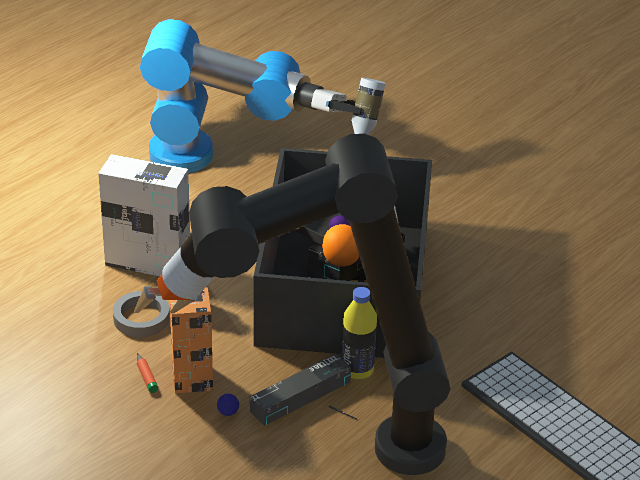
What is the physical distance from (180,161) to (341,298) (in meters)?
0.65

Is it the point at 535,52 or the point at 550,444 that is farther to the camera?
the point at 535,52

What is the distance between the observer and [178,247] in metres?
3.21

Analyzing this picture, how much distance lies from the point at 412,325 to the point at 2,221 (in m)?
1.07

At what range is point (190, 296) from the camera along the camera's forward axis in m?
2.56

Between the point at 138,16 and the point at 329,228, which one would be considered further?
the point at 138,16

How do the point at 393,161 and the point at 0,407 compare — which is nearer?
the point at 0,407

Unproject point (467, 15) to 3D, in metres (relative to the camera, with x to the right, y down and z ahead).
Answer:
(0.357, -0.543, 4.069)

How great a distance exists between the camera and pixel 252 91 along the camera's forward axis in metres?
3.49

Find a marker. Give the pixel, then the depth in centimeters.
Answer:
[147, 374], 302.5 centimeters

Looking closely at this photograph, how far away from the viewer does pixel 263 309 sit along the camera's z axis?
305.9 centimetres

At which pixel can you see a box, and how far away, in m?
[300,389], 2.975 m

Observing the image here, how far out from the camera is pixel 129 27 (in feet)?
13.09

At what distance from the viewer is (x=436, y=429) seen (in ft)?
9.55

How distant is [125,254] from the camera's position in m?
3.26

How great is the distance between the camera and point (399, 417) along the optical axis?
283.2 cm

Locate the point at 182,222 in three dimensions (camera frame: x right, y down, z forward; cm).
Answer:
(-26.2, -3.3, 320.0)

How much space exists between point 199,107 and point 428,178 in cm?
53.3

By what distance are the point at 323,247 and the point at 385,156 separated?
23.41 inches
